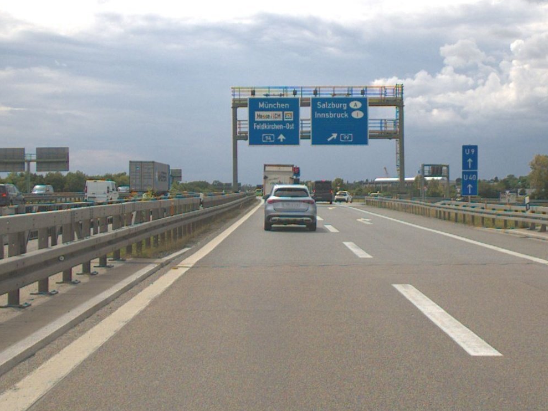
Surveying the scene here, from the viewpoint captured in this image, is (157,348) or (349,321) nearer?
(157,348)

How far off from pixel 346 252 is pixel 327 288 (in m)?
7.44

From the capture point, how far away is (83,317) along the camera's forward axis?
10.1 meters

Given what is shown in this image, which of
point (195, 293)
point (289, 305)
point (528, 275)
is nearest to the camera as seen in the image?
point (289, 305)

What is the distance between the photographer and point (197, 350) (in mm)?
8466

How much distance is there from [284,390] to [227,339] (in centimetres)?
218

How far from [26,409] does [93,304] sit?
500 cm

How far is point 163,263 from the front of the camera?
1682 centimetres

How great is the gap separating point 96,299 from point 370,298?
3645mm

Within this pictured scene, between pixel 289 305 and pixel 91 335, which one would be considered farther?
pixel 289 305

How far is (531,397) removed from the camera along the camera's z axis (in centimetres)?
649

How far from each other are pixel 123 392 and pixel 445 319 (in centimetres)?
486

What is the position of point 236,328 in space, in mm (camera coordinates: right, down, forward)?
(-400, 1256, 9663)

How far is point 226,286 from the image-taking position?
44.8 ft

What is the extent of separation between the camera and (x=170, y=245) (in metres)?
22.4

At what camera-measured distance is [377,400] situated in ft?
21.1

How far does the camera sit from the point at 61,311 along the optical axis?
10357 mm

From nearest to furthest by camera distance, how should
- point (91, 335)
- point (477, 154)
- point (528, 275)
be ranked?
1. point (91, 335)
2. point (528, 275)
3. point (477, 154)

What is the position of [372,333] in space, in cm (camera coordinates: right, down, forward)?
(103, 128, 936)

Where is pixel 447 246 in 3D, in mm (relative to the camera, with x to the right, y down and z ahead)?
(4646, 1034, 23835)

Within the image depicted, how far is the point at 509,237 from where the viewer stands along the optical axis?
2733 cm

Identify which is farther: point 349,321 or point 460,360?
point 349,321

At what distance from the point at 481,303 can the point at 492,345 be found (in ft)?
10.4
